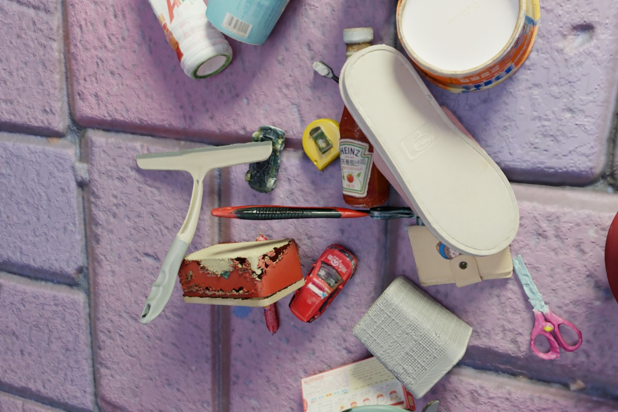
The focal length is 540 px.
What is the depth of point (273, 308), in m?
0.752
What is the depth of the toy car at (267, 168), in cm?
71.0
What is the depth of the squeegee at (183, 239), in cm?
70.5
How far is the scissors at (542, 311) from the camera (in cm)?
64.2
